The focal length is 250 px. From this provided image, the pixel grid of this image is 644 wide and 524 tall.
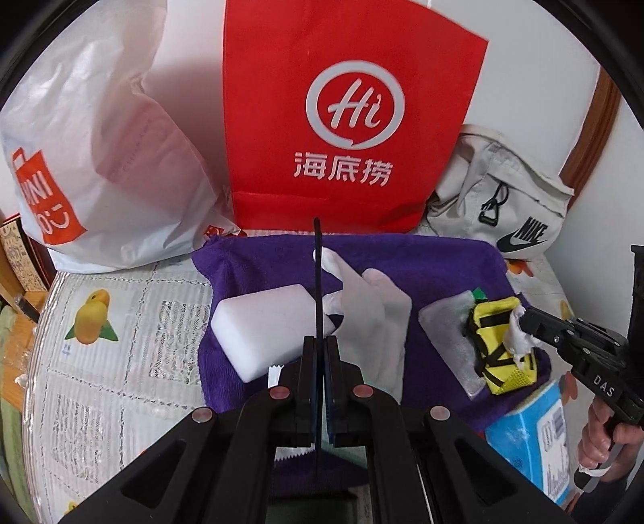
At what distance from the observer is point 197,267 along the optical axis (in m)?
0.204

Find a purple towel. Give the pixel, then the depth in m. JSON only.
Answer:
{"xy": [423, 262], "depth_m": 0.271}

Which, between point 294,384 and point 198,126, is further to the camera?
point 198,126

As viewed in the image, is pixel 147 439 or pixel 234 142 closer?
pixel 147 439

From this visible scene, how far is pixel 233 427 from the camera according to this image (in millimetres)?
68

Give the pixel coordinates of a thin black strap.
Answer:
(317,282)

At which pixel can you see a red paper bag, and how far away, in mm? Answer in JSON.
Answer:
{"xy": [342, 121], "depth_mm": 180}

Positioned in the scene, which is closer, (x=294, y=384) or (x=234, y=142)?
(x=294, y=384)

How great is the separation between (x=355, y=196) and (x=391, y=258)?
77 mm

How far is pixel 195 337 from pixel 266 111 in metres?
0.203

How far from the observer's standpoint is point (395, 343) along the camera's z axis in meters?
0.169

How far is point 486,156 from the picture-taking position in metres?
0.224

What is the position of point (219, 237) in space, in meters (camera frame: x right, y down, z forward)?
(-0.100, -0.043, 0.234)

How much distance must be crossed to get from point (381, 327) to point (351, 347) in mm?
26

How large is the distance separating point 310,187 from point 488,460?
0.247 meters

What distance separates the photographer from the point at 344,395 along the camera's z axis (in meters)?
0.077

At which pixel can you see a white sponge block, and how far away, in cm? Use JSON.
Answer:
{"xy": [266, 327], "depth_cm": 15.4}

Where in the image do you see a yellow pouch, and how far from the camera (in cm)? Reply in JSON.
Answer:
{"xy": [499, 351], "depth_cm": 19.6}

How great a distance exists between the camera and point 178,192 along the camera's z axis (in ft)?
0.627

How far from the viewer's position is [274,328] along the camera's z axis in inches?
6.17

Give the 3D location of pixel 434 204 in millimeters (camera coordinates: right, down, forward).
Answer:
(166, -107, 315)

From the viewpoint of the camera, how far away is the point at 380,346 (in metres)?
0.160

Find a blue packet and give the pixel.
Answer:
[535,439]
